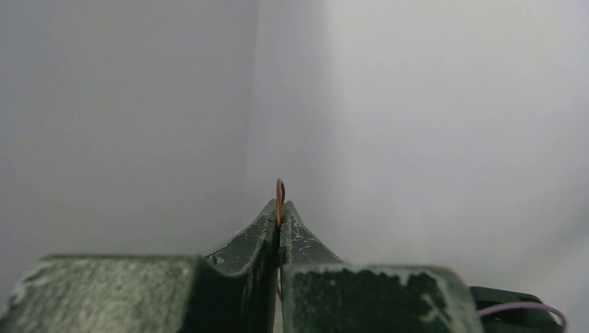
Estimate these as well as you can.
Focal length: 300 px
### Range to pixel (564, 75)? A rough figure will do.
Roughly 55 cm from the viewpoint.

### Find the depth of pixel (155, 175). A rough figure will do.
67 cm.

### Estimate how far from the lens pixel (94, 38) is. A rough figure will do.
47 cm.

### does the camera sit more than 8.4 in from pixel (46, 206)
yes

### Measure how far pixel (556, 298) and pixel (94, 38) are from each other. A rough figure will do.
They're about 107 cm apart.

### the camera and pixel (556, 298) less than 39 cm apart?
no

